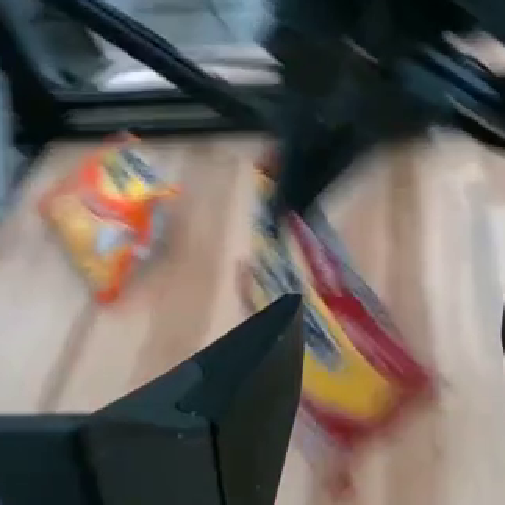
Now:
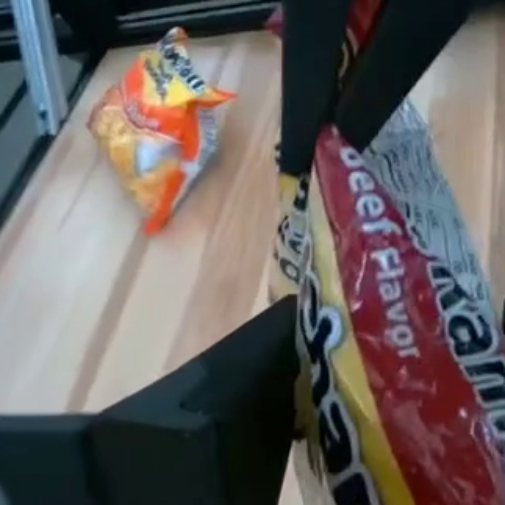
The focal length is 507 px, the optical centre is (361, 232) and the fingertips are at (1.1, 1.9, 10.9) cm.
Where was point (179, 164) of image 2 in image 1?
[131, 248]
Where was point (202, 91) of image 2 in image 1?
[155, 188]
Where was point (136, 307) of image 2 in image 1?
[88, 367]
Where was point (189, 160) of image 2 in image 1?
[142, 244]
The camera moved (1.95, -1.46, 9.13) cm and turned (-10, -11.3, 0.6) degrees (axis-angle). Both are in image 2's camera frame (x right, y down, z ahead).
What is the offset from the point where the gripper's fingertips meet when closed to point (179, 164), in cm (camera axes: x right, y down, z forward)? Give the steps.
In image 1: (131, 248)
Lens distortion: small
Without the rotation = (131, 248) rotated by (10, 11.3, -0.6) degrees = (241, 162)
Shift in x = 241 − 179 = 62 px
Pixels from centre = 241 − 361 = -120 px
Depth = (focal length × move right − pixels from centre × move ahead) ÷ shift = (507 × 1.95 − (-120) × 9.13) ÷ 62 = (988.65 − (-1095.6)) ÷ 62 = 2084.25 ÷ 62 = 33.6 cm
Right of the camera = (x − centre x) × depth ÷ focal length = (179 − 361) × 33.6 ÷ 507 = -12.1 cm
Down from the camera = (y − centre y) × depth ÷ focal length = (164 − 232) × 33.6 ÷ 507 = -4.5 cm
Offset = (right, down, depth) − fingertips = (-12.1, -4.5, 33.6) − (1.1, 1.9, 10.9) = (-13.2, -6.4, 22.7) cm
Between the fingers? no
